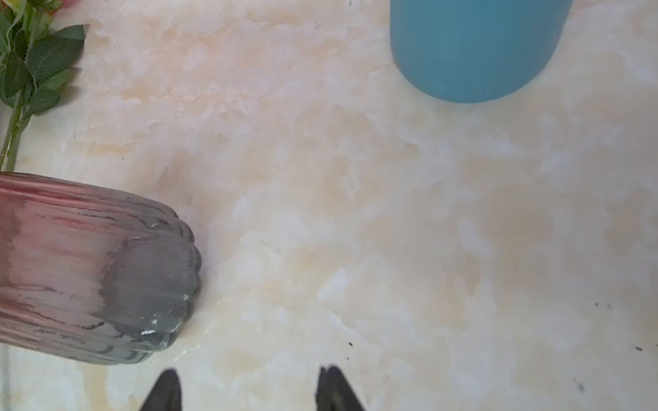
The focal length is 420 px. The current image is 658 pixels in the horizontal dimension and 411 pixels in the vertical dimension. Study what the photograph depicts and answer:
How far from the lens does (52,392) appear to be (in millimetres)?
295

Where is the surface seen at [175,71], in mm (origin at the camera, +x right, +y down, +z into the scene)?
(-135, -111, 347)

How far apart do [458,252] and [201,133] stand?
0.654 ft

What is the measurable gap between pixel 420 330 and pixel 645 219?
5.12 inches

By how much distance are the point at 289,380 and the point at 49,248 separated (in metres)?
0.160

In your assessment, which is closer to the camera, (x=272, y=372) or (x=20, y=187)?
(x=20, y=187)

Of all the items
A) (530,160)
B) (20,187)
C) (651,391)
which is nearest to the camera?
(20,187)

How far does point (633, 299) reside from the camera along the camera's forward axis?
25.7cm

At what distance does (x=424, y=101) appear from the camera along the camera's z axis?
0.991 feet

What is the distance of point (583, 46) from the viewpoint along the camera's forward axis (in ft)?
0.962

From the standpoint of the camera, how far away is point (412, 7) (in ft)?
0.758

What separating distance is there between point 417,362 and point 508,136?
0.139 metres

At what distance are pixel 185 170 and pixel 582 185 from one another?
25.8 cm

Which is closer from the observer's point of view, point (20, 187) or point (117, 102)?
point (20, 187)

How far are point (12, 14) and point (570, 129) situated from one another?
1.632 ft

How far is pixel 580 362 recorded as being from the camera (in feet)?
0.833

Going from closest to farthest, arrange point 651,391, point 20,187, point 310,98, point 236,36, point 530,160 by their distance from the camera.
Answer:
point 20,187
point 651,391
point 530,160
point 310,98
point 236,36

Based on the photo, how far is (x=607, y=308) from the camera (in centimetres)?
25.8

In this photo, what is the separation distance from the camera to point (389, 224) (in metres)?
0.285

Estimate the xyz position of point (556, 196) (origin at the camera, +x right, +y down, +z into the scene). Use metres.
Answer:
(0.126, -0.007, 0.275)

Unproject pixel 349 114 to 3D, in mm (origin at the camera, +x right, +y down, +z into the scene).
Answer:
(12, -62, 308)

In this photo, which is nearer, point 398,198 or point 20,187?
point 20,187

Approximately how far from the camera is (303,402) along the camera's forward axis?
26.8 cm
